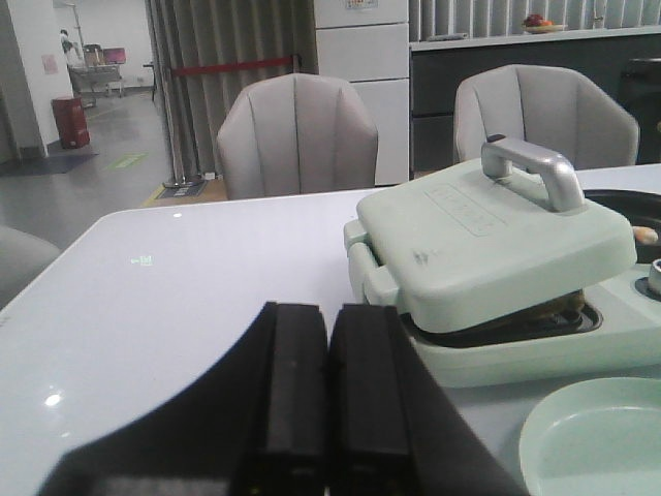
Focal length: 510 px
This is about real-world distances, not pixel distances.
How distant is the spot at (554, 406) from the spot at (499, 403)?
4.3 cm
How distant is the spot at (366, 140) from the spot at (371, 142)?
1.7 cm
How distant is the spot at (485, 135) from the spot at (396, 369)?
136.1 cm
What's the depth to the spot at (396, 369)?
9.0 cm
Tell me the distance between the camera and the spot at (366, 140).
151.0 cm
Need depth of the spot at (371, 142) from the camera.
150.5 cm
In this image, is the spot at (499, 403) over 60 cm away from the camera? Yes or no?
no
